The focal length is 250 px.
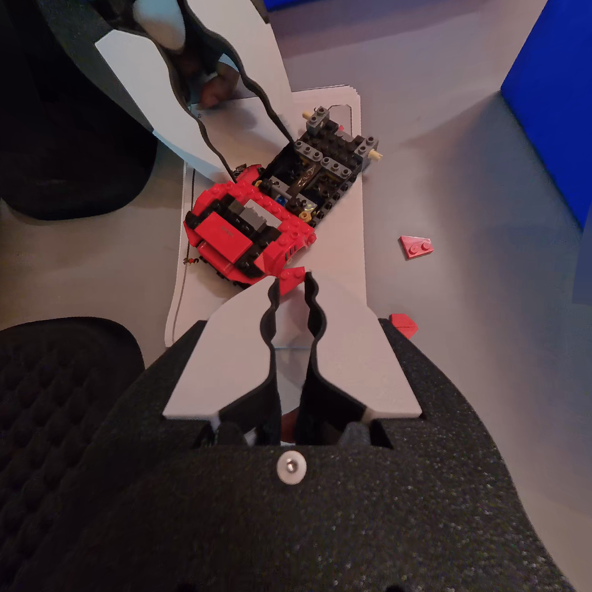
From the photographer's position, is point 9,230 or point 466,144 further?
point 9,230

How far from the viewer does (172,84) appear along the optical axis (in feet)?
0.446

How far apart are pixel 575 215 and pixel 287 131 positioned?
0.184m

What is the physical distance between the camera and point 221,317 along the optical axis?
95 millimetres

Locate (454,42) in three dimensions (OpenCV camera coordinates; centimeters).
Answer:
(11.7, -18.8, 18.4)

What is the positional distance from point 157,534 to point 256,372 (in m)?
0.038

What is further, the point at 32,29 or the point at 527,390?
the point at 32,29

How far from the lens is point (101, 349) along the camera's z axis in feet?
0.506

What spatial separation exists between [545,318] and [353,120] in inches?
7.02

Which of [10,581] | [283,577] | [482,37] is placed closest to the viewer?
[283,577]

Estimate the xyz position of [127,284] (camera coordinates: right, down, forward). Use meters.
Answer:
(-0.121, -0.008, 0.178)

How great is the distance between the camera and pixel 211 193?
0.497 ft

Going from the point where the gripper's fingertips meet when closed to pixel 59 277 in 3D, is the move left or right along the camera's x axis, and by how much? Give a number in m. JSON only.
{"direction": "left", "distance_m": 0.176}

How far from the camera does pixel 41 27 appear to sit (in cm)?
18.3

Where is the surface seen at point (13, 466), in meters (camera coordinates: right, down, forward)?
(-0.163, 0.099, 0.143)

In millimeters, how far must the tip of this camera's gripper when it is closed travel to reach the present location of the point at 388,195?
90

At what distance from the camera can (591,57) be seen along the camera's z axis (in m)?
0.117

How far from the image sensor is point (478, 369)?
0.469ft

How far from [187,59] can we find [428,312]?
0.226 metres

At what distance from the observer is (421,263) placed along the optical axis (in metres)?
0.158

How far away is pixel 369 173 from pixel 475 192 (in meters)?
0.069

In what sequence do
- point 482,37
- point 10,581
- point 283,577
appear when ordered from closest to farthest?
1. point 283,577
2. point 10,581
3. point 482,37

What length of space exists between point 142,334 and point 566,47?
289 mm

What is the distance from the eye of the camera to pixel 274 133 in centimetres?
18.6

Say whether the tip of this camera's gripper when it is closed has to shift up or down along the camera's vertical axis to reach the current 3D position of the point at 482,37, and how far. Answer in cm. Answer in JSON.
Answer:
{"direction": "up", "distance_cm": 18.0}

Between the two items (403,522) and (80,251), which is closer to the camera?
(403,522)

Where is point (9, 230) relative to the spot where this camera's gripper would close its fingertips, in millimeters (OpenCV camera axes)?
(-228, -42, 55)
